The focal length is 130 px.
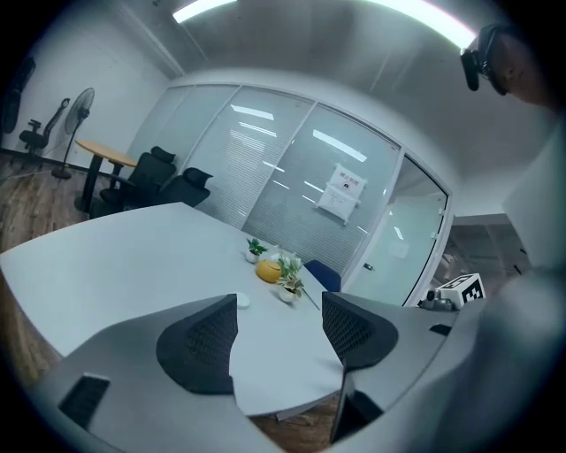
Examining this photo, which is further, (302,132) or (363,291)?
(363,291)

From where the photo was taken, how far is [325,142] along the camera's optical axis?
1.21m

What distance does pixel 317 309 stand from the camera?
461mm

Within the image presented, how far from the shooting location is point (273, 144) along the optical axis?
126.6 centimetres

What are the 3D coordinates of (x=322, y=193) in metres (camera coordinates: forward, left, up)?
(1.215, -0.381, 0.334)

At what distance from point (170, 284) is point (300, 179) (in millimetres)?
1248

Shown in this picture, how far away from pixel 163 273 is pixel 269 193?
1.14 meters

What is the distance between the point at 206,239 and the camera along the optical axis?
54.8 centimetres

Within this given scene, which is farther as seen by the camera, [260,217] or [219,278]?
[260,217]

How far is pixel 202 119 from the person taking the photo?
1.39m

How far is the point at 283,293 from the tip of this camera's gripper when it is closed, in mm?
335

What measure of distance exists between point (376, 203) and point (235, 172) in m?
1.47

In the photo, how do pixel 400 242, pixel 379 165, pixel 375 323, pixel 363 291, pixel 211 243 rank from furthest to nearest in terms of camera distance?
pixel 363 291
pixel 400 242
pixel 379 165
pixel 211 243
pixel 375 323

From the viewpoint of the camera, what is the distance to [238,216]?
130.0 centimetres

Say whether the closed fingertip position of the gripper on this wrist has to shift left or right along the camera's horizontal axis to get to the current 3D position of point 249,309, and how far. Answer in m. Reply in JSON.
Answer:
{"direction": "left", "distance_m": 0.089}

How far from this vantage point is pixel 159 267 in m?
0.25

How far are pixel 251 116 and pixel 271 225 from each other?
1339 millimetres

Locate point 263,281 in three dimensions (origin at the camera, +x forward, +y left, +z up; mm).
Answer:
(474, 70, -198)

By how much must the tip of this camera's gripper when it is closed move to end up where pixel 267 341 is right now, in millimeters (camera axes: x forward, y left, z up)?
(122, 39, -184)

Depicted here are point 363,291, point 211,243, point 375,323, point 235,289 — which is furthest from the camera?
point 363,291

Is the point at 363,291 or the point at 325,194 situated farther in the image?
the point at 363,291

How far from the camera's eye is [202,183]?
3.572 ft

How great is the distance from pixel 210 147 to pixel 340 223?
5.559 ft

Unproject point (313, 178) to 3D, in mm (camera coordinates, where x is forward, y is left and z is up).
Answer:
(1224, -303, 485)

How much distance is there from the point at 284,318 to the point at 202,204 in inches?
57.13

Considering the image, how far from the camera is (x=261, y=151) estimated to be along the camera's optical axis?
50.41 inches

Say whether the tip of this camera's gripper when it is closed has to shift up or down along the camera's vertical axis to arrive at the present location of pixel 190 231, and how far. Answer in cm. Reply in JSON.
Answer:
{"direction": "up", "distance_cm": 4.1}
